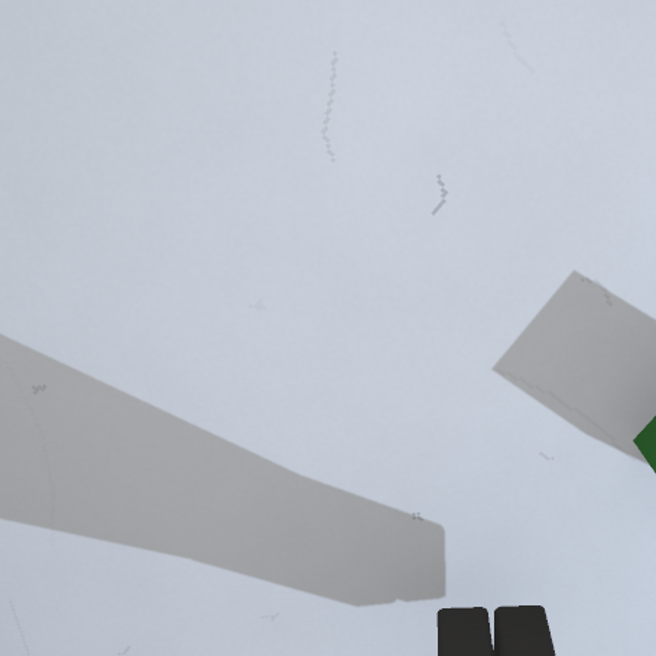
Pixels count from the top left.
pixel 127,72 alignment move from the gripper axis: 0.052 meters to the left, 0.091 meters up
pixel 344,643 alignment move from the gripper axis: 0.026 meters to the left, 0.010 meters down
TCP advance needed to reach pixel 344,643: 0.010 meters
